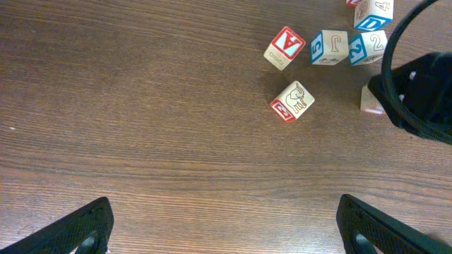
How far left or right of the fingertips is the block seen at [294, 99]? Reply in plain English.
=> The left-right offset of the block seen at [294, 99] with respect to the end effector is 7.2 centimeters to the right.
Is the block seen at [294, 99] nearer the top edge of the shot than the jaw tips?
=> Yes.
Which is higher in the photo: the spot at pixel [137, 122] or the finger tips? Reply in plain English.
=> In the photo, the spot at pixel [137, 122] appears higher than the finger tips.
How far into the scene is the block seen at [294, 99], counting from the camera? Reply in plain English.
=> Along the camera's viewing axis, the block seen at [294, 99] is 24.2 centimeters out.
